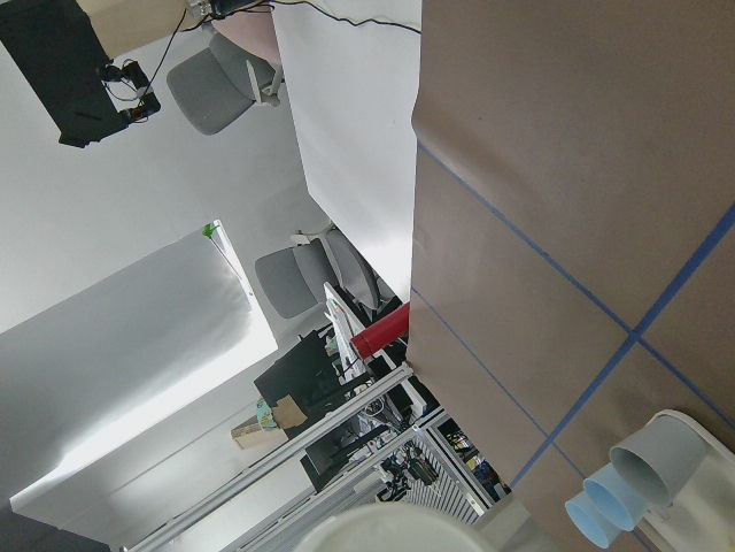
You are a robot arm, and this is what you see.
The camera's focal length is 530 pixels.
Relative to the camera, point (470, 143) sits at a depth of 68 centimetres.
Of point (626, 259) and point (473, 345), the more remote from the camera is point (473, 345).
A string stretched from point (202, 120) to point (564, 229) would measure 196 centimetres.
For point (202, 120) versus point (583, 207), the deeper object is point (202, 120).
Point (470, 143) and point (94, 18) sit about 78 centimetres from each other.
The z-distance from the camera to point (94, 18) is 99 centimetres.
Measured in 3D, the distance from point (626, 259) to point (473, 345) is 49 centimetres.
